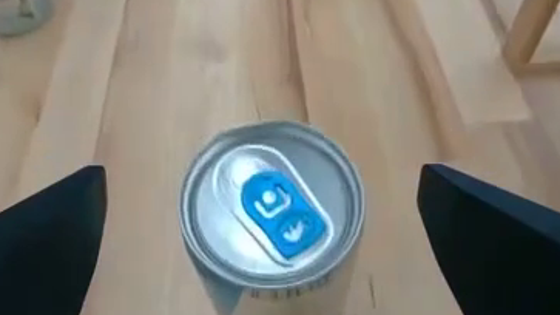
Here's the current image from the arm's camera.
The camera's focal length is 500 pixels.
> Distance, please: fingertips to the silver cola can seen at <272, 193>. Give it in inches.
around 1.3 in
